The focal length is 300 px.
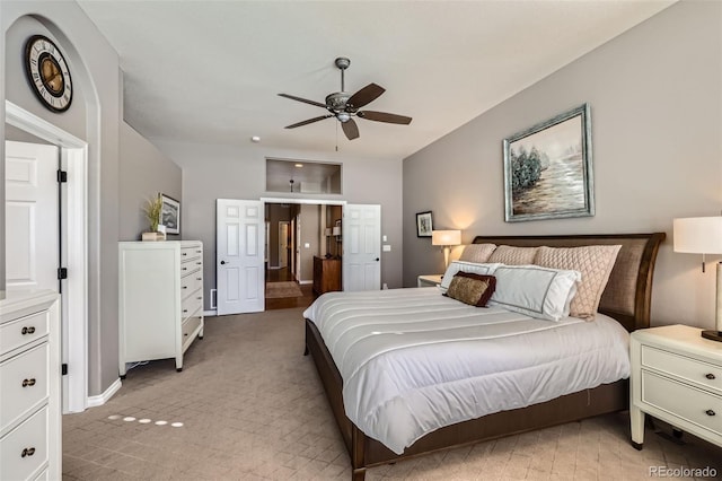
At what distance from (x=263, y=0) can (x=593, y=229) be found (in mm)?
3111

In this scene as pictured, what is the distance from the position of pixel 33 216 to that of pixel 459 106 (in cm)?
407

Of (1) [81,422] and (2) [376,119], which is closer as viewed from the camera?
(1) [81,422]

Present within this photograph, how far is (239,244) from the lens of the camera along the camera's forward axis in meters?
5.23

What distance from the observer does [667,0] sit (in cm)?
205

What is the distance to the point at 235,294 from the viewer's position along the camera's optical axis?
521 centimetres

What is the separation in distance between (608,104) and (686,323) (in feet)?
5.69

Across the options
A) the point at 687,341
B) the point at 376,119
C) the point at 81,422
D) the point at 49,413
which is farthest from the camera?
the point at 376,119

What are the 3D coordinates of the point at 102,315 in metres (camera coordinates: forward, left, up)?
(2.36, 2.01, -0.58)

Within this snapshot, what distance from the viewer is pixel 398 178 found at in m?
6.22

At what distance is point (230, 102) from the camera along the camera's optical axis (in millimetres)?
3557

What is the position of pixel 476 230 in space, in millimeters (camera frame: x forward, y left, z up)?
(4062, -1545, 128)

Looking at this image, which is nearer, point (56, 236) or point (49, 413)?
point (49, 413)

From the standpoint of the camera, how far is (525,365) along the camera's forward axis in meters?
1.70

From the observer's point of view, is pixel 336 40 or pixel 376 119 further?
pixel 376 119

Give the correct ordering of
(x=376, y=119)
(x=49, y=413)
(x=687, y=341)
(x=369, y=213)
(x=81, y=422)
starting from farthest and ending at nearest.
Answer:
(x=369, y=213) → (x=376, y=119) → (x=81, y=422) → (x=687, y=341) → (x=49, y=413)

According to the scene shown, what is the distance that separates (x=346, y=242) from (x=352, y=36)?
3801mm

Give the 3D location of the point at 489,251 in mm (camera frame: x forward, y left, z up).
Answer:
(3383, -1425, -119)

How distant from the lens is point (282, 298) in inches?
259

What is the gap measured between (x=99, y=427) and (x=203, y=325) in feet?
7.34

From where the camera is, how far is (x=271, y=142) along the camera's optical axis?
5.07 meters

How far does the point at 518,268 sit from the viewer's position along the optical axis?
99.7 inches

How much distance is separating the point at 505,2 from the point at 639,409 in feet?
8.95
